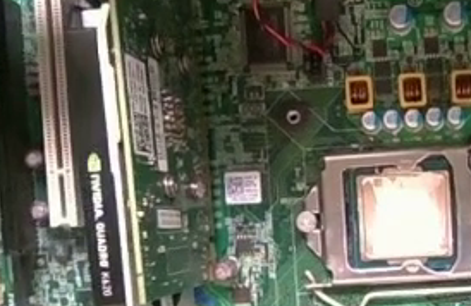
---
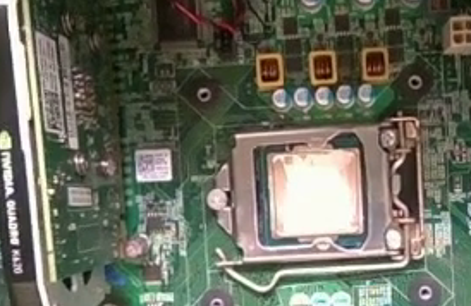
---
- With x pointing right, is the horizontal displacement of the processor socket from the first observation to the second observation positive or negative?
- Negative
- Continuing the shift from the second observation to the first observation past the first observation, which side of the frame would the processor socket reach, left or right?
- Right
